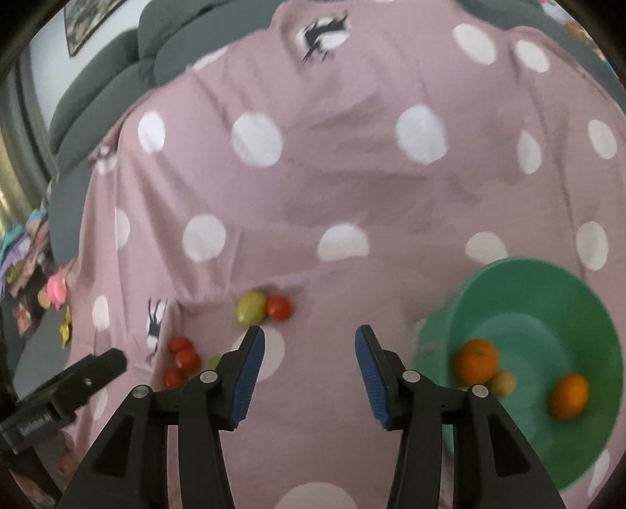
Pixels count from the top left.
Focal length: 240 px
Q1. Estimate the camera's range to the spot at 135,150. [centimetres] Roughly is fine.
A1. The depth is 29 cm.

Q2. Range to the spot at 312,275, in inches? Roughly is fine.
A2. The spot at 312,275 sits about 11 in away.

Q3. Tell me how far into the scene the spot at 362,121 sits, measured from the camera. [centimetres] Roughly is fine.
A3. The depth is 23 cm.

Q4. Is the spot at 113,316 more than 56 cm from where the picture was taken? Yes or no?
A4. No.

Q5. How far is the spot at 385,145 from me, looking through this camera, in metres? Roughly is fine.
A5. 0.24 m or so.

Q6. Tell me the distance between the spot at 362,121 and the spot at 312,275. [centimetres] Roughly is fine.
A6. The distance is about 19 cm.

